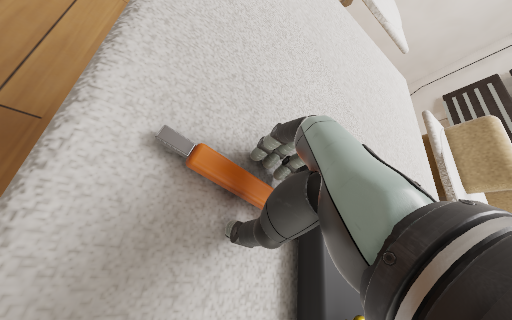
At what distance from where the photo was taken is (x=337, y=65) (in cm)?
42.8

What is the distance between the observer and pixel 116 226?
133 mm

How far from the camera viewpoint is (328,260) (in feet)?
0.630

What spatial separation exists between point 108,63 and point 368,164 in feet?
0.672

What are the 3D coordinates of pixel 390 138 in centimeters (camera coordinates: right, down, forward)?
(33.8, -5.4, 48.9)

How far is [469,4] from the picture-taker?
2.365m

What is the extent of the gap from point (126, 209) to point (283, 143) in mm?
136

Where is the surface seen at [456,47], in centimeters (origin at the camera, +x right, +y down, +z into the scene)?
(291.4, -163.5, 283.4)

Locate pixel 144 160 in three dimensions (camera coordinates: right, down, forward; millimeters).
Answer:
(-89, 0, 155)

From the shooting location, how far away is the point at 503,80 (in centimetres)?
251.2

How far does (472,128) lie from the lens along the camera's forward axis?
1.140 m

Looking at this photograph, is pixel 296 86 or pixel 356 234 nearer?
pixel 356 234

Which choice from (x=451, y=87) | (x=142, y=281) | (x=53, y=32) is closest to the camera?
(x=142, y=281)

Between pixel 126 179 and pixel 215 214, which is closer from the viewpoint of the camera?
pixel 126 179

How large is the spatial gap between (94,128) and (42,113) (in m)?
0.890

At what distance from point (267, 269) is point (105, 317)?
0.126 m

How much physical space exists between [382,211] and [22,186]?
0.622ft

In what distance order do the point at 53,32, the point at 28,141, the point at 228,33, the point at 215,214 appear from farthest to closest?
the point at 53,32, the point at 28,141, the point at 228,33, the point at 215,214

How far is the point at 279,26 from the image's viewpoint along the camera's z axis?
33.3 cm

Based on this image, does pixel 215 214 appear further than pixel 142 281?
Yes

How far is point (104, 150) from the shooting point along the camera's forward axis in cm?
14.2

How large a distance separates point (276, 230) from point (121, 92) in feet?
0.531

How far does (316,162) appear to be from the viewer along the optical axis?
10.2 centimetres
